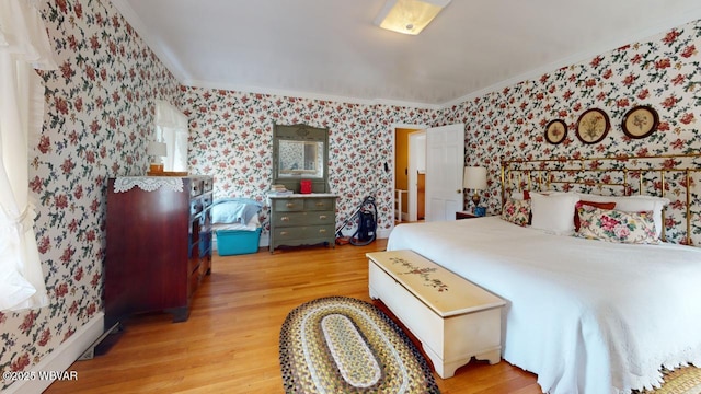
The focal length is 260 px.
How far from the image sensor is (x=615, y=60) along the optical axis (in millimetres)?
2637

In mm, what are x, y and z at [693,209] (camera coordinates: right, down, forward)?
(2865, 105, 2203)

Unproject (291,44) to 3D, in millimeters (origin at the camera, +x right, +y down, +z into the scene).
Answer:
(-603, -1573, 2719)

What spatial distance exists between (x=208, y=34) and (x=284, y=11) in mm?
923

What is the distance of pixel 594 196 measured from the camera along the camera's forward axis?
102 inches

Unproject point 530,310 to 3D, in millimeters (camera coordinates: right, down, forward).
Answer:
(969, 610, 1420)

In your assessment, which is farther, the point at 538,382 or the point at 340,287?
the point at 340,287

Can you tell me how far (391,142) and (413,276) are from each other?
3398 millimetres

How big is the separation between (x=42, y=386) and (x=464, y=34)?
3.83 metres

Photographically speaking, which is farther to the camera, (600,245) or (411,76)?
(411,76)

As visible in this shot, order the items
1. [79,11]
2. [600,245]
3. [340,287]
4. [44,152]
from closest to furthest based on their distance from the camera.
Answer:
[44,152] → [79,11] → [600,245] → [340,287]

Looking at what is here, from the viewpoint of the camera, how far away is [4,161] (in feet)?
3.33

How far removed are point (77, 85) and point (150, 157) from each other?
3.85 feet

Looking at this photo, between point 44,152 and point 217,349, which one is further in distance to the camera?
point 217,349

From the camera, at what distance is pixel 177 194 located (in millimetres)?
1959

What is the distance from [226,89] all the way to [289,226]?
89.7 inches

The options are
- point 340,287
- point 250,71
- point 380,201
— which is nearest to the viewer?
point 340,287

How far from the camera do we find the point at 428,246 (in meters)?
2.25

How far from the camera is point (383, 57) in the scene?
9.93 ft

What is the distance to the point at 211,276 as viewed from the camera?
2.91 m

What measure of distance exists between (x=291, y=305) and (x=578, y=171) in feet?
11.0

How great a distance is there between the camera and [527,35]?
8.32 feet

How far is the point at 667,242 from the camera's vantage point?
91.4 inches
